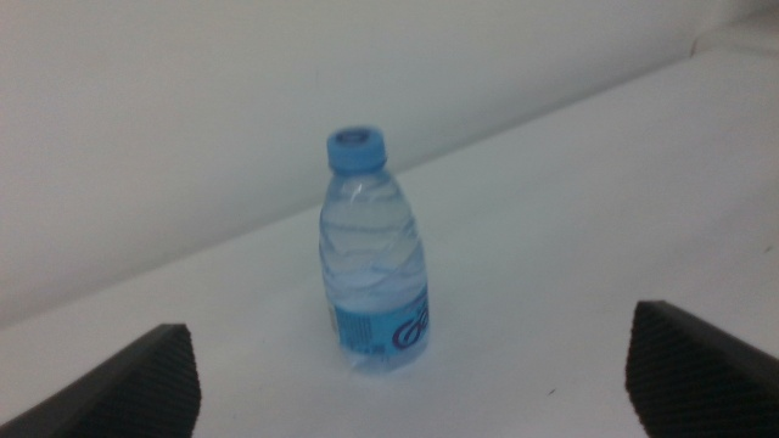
Does the width of the bottle exceed 31 mm? Reply YES or NO.
=> YES.
